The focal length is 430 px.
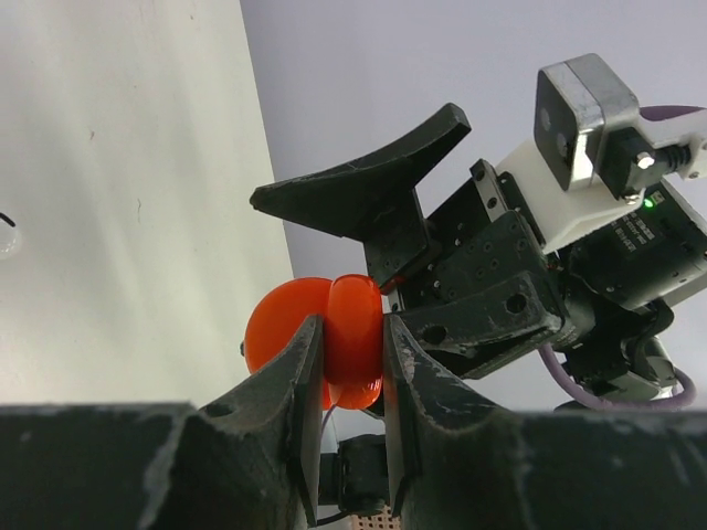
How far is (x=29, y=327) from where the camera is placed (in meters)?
0.203

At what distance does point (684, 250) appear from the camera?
0.678 feet

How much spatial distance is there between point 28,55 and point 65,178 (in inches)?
2.45

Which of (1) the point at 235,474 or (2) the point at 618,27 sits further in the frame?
(2) the point at 618,27

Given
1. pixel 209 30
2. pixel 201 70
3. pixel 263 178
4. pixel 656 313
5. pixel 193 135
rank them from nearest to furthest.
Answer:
pixel 656 313, pixel 193 135, pixel 201 70, pixel 209 30, pixel 263 178

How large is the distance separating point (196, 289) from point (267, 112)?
408 mm

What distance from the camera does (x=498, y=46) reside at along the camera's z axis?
0.631 meters

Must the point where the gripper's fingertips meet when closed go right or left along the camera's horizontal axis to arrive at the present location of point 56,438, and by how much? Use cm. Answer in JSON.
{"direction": "left", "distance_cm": 2.1}

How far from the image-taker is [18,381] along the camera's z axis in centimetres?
19.5

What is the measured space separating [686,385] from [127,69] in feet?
1.422

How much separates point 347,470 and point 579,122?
1.583 feet

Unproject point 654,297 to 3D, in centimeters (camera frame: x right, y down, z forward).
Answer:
(15.6, 1.8, 22.7)

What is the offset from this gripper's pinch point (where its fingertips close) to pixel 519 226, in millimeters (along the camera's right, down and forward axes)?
(70, -35, 35)

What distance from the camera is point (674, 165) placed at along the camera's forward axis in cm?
15.8

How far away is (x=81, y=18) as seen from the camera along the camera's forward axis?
0.857 feet

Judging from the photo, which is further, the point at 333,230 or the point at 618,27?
the point at 618,27

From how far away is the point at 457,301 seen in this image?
0.172m

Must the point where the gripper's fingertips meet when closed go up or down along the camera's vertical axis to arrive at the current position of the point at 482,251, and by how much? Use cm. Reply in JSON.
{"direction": "up", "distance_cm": 2.5}

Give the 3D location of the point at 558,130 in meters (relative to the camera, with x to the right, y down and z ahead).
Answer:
(0.081, -0.054, 0.174)

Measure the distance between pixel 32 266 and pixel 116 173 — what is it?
0.094 metres

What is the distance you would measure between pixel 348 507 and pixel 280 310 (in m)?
0.438

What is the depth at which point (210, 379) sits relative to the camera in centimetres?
38.3

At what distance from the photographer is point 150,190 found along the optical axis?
31.8 centimetres

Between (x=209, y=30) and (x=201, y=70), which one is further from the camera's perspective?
(x=209, y=30)

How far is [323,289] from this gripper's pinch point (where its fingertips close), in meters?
0.020

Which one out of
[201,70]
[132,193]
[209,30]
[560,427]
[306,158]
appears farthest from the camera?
[306,158]

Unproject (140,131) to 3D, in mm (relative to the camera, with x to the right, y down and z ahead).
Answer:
(-160, -97, 312)
